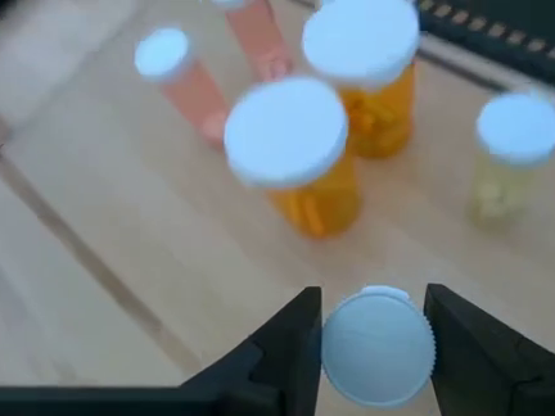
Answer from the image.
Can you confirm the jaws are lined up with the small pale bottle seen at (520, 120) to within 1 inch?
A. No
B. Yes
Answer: A. No
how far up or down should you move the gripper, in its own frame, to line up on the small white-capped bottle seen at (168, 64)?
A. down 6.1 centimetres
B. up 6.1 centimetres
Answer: B. up 6.1 centimetres
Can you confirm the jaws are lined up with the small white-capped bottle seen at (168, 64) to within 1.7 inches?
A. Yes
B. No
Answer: B. No
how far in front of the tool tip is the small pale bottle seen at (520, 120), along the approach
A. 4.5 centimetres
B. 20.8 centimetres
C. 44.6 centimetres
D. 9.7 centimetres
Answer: A. 4.5 centimetres
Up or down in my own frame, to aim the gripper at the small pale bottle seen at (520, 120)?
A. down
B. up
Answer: B. up
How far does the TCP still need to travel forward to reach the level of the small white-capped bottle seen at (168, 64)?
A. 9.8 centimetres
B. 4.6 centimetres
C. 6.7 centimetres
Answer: A. 9.8 centimetres
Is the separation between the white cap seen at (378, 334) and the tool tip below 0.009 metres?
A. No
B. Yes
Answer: A. No
